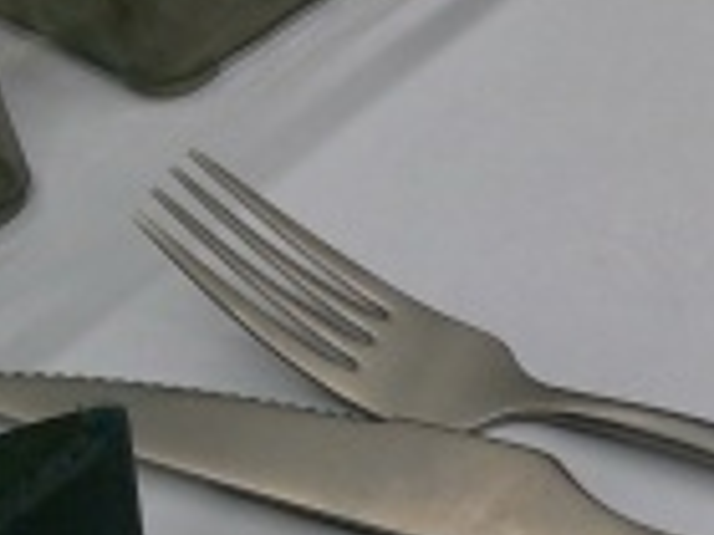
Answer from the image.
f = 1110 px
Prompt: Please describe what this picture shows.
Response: The picture shows a metal fork and a serrated knife lying on a pale surface, with dark objects partly visible at the edges.

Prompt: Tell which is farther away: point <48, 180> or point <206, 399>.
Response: Point <48, 180>.

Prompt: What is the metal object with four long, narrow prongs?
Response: It is a fork.

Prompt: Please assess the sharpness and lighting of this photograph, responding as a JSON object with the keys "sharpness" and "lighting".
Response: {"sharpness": "somewhat soft", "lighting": "dim and diffuse"}

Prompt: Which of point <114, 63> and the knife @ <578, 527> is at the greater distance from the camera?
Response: Point <114, 63>.

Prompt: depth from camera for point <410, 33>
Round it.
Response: 0.25 m.

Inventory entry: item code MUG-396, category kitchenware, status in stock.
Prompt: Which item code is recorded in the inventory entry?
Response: MUG-396

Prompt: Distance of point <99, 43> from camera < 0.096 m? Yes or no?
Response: No.

